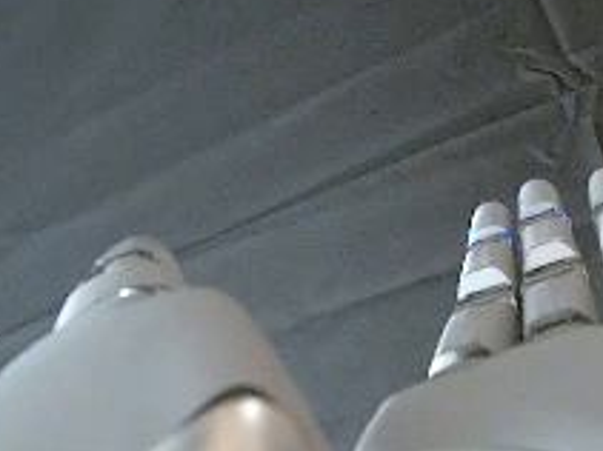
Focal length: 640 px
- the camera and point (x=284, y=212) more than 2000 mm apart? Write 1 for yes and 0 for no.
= 0
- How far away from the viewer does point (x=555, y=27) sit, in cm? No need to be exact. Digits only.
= 54
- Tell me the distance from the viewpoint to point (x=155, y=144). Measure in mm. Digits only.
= 712
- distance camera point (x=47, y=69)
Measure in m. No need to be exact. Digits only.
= 0.79
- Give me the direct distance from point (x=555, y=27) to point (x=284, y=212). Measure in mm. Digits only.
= 305
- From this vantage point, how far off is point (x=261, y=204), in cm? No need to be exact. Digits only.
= 65
